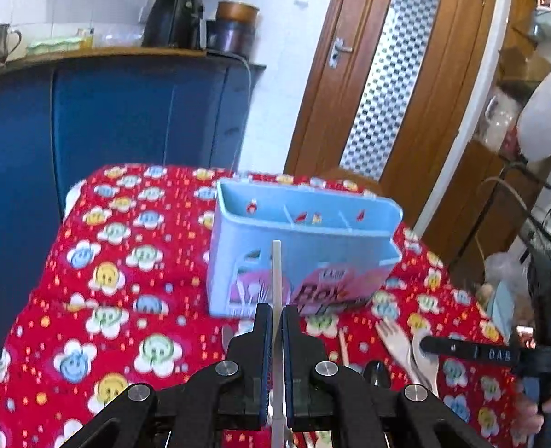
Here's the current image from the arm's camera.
Estimate the real-world distance between pixel (463, 107) and pixel (105, 297).
1) 168.3 cm
2) 347.3 cm
1
Is pixel (249, 360) nearer to the point the photo was taken from than pixel (188, 247)?
1) Yes
2) No
1
What's the depth to pixel (433, 384)?
1) 56.9 cm
2) 34.5 cm
3) 12.7 cm
4) 20.9 cm
4
Depth reading at pixel (105, 297)?
1) 23.9 cm
2) 5.7 cm
3) 2.8 cm
4) 11.6 cm
1
Estimate how far from the lens pixel (186, 30) is.
1) 95.8 cm
2) 183.8 cm
3) 26.0 cm
4) 49.9 cm
1
